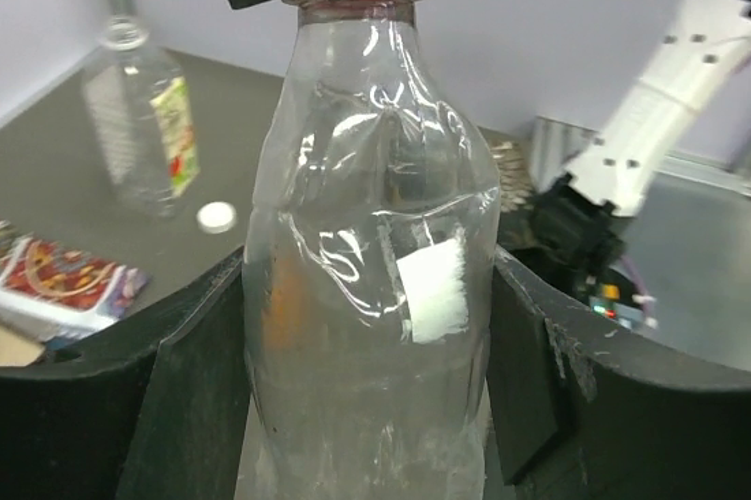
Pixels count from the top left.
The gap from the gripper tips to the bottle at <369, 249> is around 4.9 centimeters.
